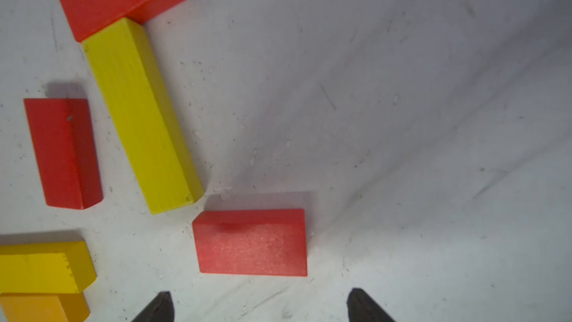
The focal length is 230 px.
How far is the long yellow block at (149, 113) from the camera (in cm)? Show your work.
Real size ≈ 3.1 cm
Edges: (115, 126), (171, 105)
Size in the image = sqrt((171 - 115)^2 + (126 - 105)^2) = 60 px
Depth = focal length * real size / size in the image = 230 * 3.1 / 60 = 11.9 cm
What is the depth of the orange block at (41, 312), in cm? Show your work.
Real size ≈ 6.3 cm
Edges: (3, 312), (89, 312)
Size in the image = 89 - 3 = 86 px
Depth = focal length * real size / size in the image = 230 * 6.3 / 86 = 16.8 cm
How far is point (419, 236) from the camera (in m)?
0.119
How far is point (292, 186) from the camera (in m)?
0.125
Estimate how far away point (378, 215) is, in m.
0.120
